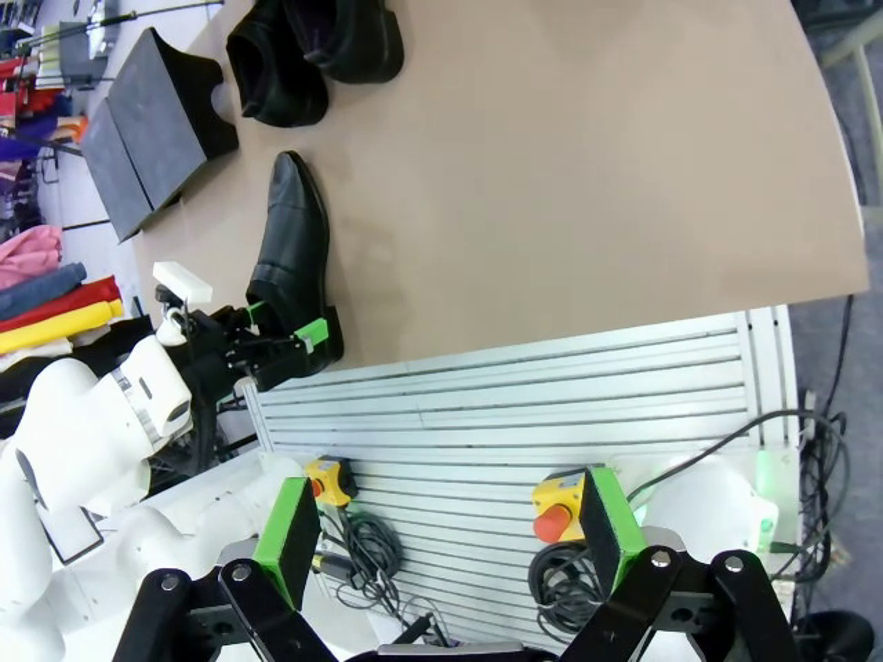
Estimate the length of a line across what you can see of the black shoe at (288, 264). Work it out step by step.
True size: about 8.6 cm
Edges: (254, 268), (326, 260)
Apparent size = sqrt((326 - 254)^2 + (268 - 260)^2) = 72 px
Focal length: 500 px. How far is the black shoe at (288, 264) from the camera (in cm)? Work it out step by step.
Depth = focal length * true size / apparent size = 500 * 8.6 / 72 = 59.7 cm
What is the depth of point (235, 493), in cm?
90.5
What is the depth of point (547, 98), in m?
0.387
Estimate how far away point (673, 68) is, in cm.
31.8
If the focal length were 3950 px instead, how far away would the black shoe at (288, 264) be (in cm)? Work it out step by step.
Depth = focal length * true size / apparent size = 3950 * 8.6 / 72 = 471.8 cm
